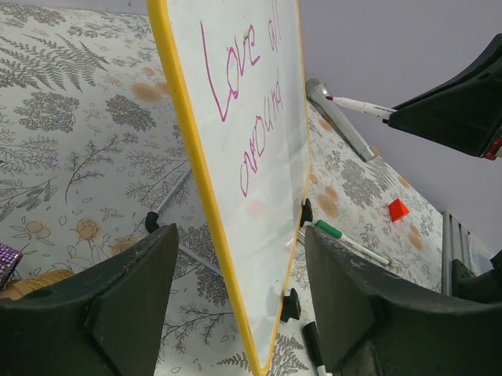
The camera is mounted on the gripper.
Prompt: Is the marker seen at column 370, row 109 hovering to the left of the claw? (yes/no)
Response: no

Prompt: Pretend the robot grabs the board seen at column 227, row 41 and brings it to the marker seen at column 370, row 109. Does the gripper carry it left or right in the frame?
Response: right

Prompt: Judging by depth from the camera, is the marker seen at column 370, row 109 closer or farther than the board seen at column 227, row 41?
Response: farther

